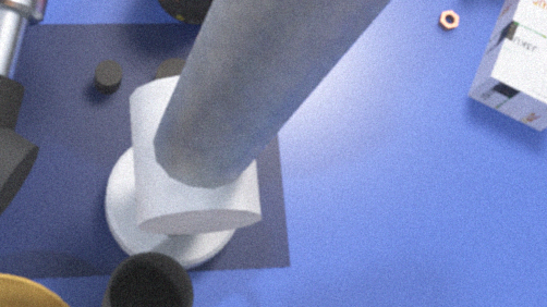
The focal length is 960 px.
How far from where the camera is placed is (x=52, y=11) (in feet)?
3.289

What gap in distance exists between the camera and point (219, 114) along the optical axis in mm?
589

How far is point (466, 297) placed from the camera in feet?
3.320

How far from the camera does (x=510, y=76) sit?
3.351 ft

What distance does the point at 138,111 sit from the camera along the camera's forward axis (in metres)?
0.778

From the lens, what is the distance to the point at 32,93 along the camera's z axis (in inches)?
38.29

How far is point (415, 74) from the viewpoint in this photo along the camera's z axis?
1.070 metres

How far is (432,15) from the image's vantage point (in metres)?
1.094

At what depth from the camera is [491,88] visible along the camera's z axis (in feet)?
3.410
